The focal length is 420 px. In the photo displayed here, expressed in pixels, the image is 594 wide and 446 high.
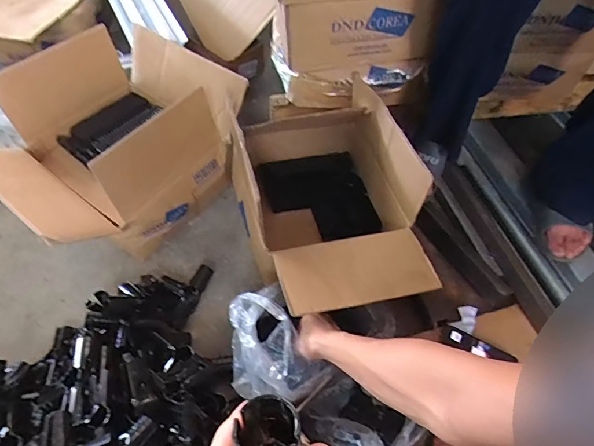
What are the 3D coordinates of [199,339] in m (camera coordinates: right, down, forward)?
(-0.180, 0.214, 0.770)

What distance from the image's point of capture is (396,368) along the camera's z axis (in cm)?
46.2

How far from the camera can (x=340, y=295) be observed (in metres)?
0.67

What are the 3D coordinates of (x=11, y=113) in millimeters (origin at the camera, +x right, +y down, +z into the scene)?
(-561, -216, 822)

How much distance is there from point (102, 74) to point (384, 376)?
0.87m

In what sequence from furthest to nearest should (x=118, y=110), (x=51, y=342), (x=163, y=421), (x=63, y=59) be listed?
(x=118, y=110), (x=63, y=59), (x=51, y=342), (x=163, y=421)

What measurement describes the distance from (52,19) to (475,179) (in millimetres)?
1211

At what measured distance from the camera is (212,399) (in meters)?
0.62

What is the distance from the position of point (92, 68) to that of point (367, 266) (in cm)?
72.5

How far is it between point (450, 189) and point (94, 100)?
0.84m

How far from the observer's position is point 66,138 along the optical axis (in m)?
0.92

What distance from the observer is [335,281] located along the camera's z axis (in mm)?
681

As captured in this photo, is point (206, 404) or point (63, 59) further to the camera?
point (63, 59)

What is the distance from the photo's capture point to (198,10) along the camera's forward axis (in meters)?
1.24

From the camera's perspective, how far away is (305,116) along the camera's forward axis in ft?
3.05

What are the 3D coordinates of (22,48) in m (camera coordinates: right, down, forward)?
(-0.804, -0.510, 1.226)

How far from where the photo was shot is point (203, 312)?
79.8 cm

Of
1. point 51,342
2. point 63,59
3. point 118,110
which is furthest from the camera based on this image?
point 118,110

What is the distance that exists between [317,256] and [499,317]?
0.39 m

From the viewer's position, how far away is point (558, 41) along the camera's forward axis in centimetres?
78.2

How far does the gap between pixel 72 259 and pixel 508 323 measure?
0.87m

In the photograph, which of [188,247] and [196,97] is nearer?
[196,97]

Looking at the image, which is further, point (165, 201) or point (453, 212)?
point (453, 212)
